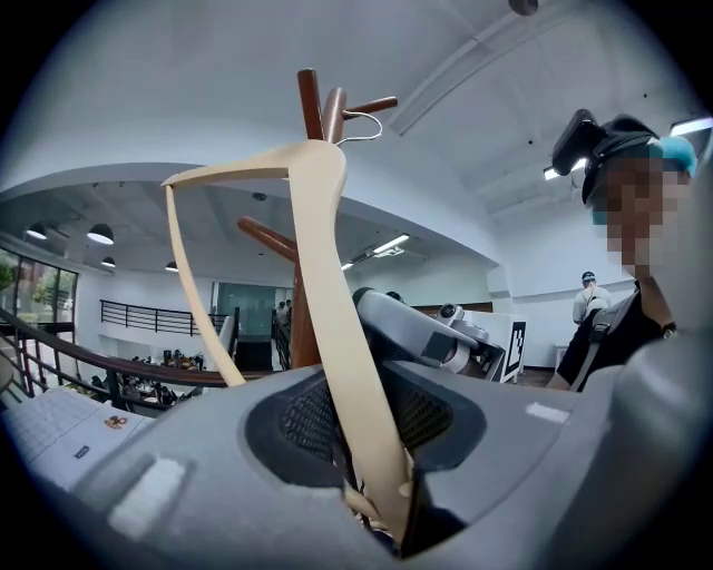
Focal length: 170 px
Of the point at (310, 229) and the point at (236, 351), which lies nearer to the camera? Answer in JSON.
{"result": "point at (310, 229)"}
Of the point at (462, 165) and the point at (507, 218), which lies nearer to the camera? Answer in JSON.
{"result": "point at (462, 165)"}
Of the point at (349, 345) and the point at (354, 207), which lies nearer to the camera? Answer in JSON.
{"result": "point at (349, 345)"}
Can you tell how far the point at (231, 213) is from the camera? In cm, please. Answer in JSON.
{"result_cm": 307}
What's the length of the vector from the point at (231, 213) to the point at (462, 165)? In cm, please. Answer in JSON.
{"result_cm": 452}
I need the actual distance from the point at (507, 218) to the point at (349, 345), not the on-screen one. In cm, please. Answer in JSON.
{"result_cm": 411}
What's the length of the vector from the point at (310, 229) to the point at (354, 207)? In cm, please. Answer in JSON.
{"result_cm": 127}
